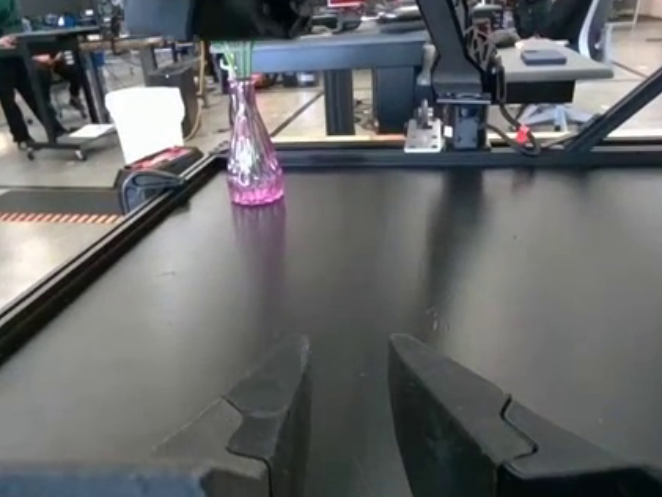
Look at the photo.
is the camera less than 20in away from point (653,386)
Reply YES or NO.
YES
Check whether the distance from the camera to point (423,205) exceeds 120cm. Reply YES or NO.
NO
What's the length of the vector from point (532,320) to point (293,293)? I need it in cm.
about 18.6cm
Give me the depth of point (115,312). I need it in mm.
about 414mm
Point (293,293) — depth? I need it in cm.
about 42.8cm
